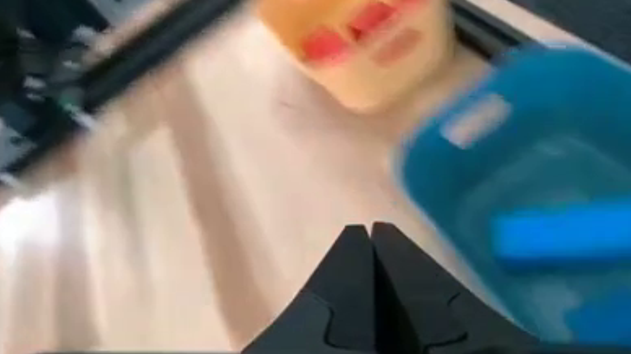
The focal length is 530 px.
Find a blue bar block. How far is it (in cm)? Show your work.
Pixel: (622, 229)
Endpoints: (591, 204), (595, 262)
Size in pixels = √((595 - 591)² + (262 - 204)²) = 58 px
Physical size ≈ 2.6 cm
Distance from the camera = focal length × physical size / size in pixels = 530 × 2.6 / 58 = 23.8 cm
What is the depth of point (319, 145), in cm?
37.6
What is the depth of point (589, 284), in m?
0.232
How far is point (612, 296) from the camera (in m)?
0.223
